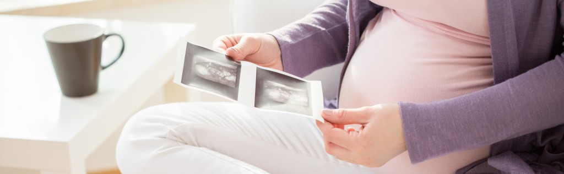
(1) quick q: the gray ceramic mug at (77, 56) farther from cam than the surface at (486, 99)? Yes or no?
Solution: yes
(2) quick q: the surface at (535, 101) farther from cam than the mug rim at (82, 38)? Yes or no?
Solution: no
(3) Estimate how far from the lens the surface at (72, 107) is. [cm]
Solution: The surface at (72, 107) sits about 125.9 cm away.
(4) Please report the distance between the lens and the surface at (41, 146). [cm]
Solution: 116.2 cm from the camera.
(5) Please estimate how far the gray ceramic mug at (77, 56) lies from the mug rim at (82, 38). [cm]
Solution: 2.9 cm
